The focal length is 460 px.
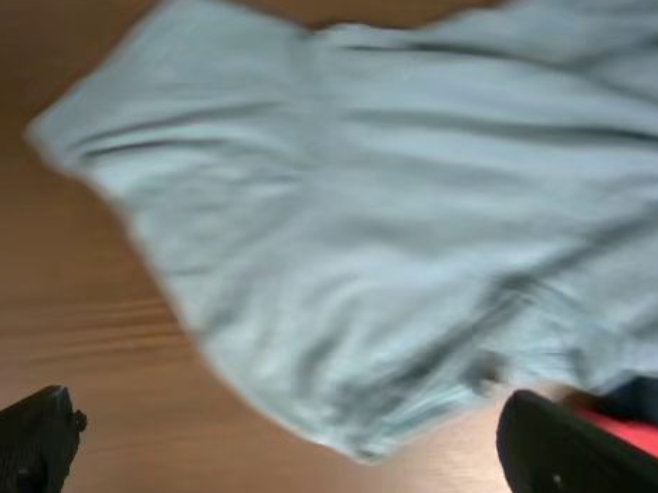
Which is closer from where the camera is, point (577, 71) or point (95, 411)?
point (95, 411)

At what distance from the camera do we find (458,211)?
13.32 inches

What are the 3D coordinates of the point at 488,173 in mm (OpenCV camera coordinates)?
(113, -52, 340)

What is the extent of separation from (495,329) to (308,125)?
19.8 cm

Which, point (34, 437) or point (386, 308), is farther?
point (386, 308)

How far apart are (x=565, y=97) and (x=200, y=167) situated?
0.267 m

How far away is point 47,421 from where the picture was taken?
0.080 m

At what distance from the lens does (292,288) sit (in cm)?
32.6

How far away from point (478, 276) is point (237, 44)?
0.241 meters

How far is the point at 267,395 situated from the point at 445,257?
16.1 centimetres

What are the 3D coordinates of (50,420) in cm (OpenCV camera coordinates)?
(-5.2, 3.3, 8.1)

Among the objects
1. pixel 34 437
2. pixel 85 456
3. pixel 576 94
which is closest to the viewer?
pixel 34 437

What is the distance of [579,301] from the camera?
13.45 inches

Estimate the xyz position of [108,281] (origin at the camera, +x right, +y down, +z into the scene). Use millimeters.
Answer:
(-158, 25, 316)

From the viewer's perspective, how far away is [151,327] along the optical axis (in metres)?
0.318

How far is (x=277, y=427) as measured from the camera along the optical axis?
0.325 m

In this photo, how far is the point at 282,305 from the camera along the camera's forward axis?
0.325m

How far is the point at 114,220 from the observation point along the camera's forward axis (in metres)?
0.317

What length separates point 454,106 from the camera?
0.339m

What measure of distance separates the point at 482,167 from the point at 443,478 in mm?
223

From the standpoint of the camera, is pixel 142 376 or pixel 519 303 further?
pixel 519 303

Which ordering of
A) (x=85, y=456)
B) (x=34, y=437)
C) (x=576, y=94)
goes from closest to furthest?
(x=34, y=437) < (x=85, y=456) < (x=576, y=94)

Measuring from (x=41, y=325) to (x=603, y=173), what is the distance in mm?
415
